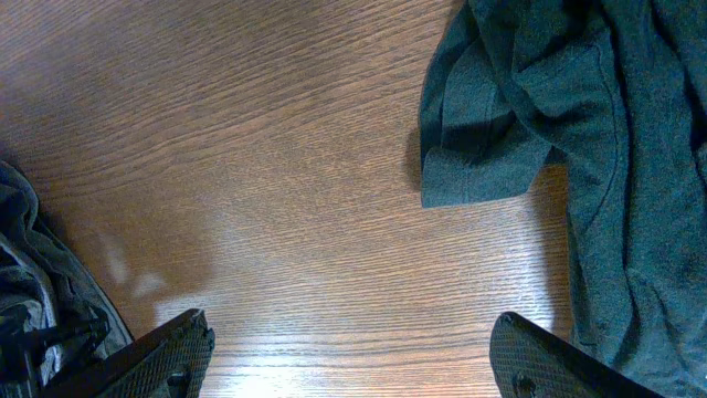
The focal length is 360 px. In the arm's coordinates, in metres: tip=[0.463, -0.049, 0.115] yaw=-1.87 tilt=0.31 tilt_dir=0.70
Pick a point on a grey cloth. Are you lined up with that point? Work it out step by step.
Grey cloth: at (48, 283)
Where the gripper would land: (406, 204)
Error right in the picture ≈ -0.279 m
Error up in the picture ≈ -0.082 m
Picture right, in the arm's axes = (cos(yaw), sin(yaw)) = (cos(-1.87), sin(-1.87)) = (-0.295, -0.956)
Picture up, in the arm's axes = (-sin(yaw), cos(yaw)) = (0.956, -0.295)
Move = error right × picture right + error up × picture up = -0.279 × (-0.295, -0.956) + (-0.082) × (0.956, -0.295) = (0.004, 0.291) m
Goal = tip + move = (0.463, -0.049) + (0.004, 0.291) = (0.467, 0.242) m
Length of the move = √(0.004² + 0.291²) = 0.291 m
Lined up (within 0.02 m)? 0.291 ≥ 0.02, so no
